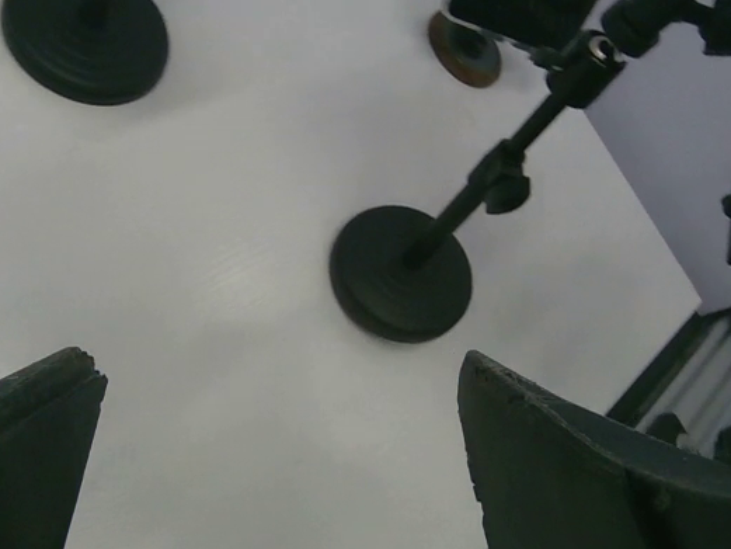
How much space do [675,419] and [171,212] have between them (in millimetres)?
511

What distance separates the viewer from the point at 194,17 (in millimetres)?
465

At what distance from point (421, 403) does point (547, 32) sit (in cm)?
36.8

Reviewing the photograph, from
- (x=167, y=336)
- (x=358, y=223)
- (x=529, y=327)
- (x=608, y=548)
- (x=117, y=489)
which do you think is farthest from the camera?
(x=529, y=327)

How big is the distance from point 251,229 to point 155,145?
0.289 feet

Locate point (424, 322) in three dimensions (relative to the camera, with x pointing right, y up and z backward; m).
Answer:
(0.042, -0.035, -0.457)

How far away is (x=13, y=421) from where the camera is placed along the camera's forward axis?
3.83 inches

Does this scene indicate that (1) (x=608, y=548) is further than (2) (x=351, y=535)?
No

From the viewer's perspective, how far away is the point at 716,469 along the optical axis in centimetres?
8.4

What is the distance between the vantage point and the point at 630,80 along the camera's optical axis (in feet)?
2.371

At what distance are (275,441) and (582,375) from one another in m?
0.316

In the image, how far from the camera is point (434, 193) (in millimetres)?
547

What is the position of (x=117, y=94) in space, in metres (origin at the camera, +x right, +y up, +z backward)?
(-0.167, 0.121, -0.396)

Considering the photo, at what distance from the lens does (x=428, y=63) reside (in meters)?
0.605

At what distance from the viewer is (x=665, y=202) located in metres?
0.744

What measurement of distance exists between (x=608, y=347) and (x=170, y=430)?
43.3 cm

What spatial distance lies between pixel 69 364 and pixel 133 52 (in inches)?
13.58

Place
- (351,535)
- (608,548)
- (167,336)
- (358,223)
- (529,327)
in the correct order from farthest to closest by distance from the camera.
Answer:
1. (529,327)
2. (358,223)
3. (351,535)
4. (167,336)
5. (608,548)

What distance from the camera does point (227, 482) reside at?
35.8 cm

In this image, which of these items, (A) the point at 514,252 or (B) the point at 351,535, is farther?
(A) the point at 514,252

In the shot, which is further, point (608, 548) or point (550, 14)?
point (550, 14)

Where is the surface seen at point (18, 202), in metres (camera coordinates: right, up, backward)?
(-0.208, 0.043, -0.343)

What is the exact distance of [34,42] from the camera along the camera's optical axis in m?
0.368
